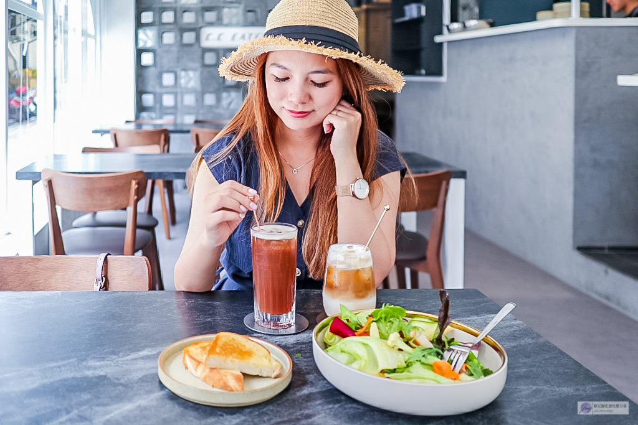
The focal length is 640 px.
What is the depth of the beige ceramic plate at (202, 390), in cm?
84.0
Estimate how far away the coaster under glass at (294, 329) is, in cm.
110.0
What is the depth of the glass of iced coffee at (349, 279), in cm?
109.2
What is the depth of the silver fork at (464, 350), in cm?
86.8
